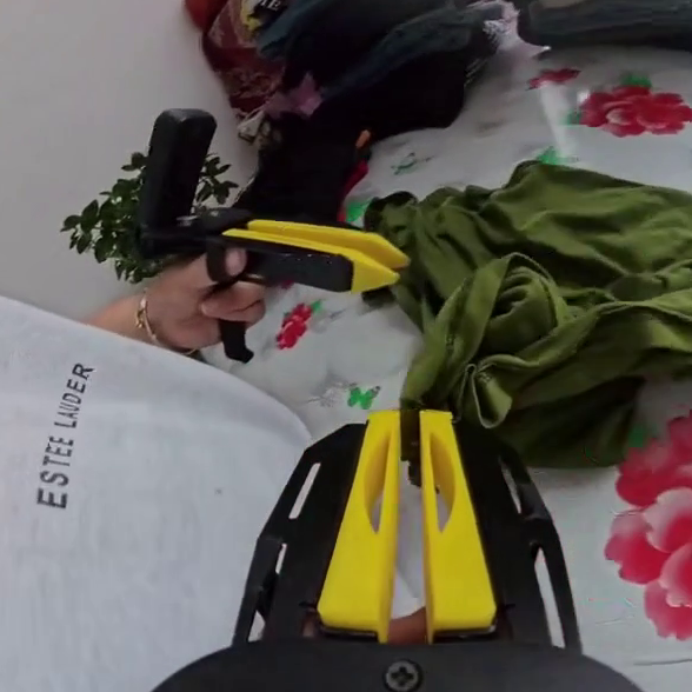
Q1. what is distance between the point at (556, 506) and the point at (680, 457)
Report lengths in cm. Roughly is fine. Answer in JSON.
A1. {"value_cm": 10}

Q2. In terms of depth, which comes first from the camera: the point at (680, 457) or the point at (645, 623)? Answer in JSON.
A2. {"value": "point at (645, 623)"}

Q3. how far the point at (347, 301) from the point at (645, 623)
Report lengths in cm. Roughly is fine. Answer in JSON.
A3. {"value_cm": 51}

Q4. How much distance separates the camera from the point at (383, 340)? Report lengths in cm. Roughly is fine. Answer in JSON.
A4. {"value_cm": 41}

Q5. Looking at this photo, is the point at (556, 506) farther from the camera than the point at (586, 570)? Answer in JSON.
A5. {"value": true}

